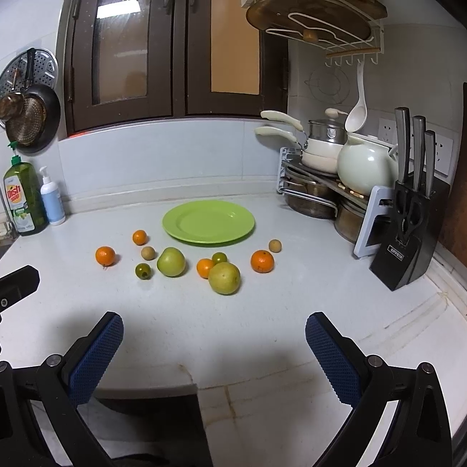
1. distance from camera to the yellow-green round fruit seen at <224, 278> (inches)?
12.9in
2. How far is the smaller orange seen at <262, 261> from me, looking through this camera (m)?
0.381m
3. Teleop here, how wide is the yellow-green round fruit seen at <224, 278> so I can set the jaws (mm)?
50mm
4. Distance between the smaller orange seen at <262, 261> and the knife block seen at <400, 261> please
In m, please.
0.280m
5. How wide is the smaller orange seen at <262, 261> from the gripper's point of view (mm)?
42mm
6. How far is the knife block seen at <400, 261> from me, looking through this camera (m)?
0.313m
